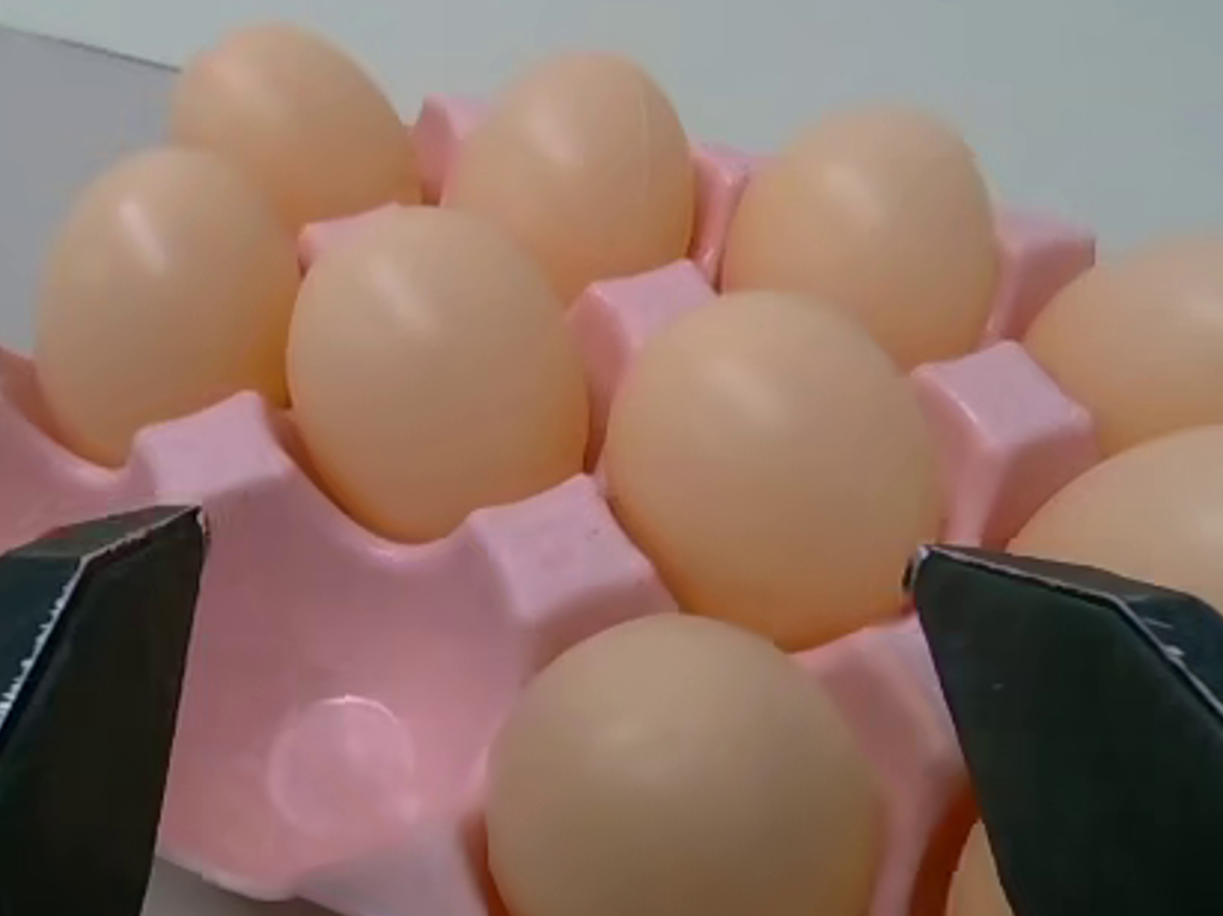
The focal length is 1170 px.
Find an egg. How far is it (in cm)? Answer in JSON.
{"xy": [682, 819], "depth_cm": 10.6}
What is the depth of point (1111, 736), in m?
0.073
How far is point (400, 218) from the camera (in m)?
0.163
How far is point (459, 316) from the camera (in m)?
0.150
